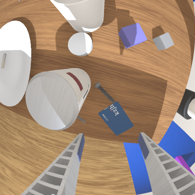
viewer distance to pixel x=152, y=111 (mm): 218
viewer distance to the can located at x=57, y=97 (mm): 84
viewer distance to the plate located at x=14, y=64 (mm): 187
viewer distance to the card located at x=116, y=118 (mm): 226
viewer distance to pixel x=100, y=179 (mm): 324
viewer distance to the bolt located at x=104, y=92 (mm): 198
